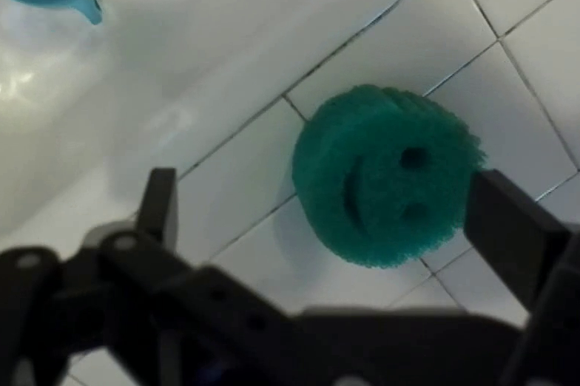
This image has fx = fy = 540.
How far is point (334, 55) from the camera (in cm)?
29.7
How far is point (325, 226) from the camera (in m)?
0.29
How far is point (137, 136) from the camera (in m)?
0.31
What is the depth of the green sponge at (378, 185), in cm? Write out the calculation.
True size ≈ 9.7 cm
Edges: (352, 263), (410, 92)
Size in the image = sqrt((410 - 352)^2 + (263 - 92)^2) = 181 px
Depth = focal length * true size / size in the image = 540 * 9.7 / 181 = 28.9 cm
